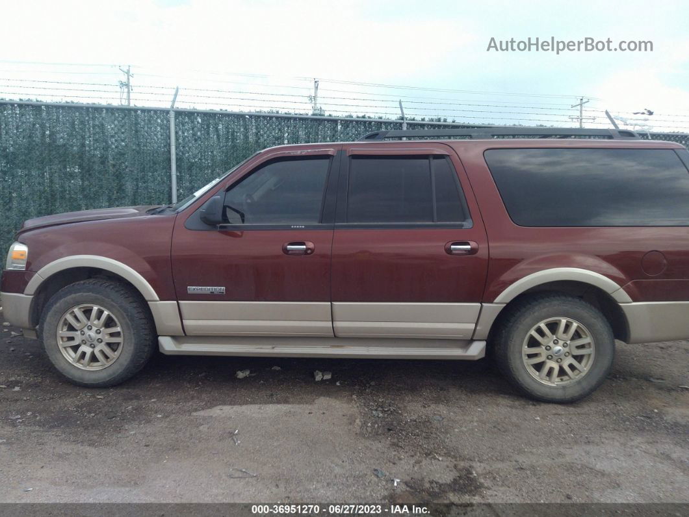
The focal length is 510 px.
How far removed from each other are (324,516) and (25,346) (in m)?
4.02

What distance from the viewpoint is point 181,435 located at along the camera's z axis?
3318 mm

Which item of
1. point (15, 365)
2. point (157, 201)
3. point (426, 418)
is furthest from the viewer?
point (157, 201)

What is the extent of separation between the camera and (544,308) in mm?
3723

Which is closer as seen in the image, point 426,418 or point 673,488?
point 673,488

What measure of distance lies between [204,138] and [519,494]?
6433 millimetres

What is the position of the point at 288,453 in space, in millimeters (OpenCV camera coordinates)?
(-337, 1170, 3090)

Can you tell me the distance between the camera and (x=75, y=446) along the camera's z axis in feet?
10.4

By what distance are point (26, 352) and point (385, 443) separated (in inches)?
145

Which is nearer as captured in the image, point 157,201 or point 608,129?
point 608,129

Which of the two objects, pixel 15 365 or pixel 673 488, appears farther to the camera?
pixel 15 365

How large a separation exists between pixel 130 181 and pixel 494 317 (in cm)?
576

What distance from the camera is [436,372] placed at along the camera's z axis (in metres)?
4.49

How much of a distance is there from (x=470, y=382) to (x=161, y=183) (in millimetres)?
5370

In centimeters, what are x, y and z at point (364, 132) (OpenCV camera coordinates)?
(32, -196, 799)

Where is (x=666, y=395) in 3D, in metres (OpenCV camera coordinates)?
(2.54, 1.08, 4.06)

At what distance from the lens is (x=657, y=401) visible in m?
3.94

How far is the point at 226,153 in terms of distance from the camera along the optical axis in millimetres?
7652

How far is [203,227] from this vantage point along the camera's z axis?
12.7 feet

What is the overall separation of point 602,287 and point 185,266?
119 inches

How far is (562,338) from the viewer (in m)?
3.75

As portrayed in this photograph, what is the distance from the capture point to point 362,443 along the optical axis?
10.6 ft

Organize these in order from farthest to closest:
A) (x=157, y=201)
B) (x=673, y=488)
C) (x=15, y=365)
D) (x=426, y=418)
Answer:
1. (x=157, y=201)
2. (x=15, y=365)
3. (x=426, y=418)
4. (x=673, y=488)
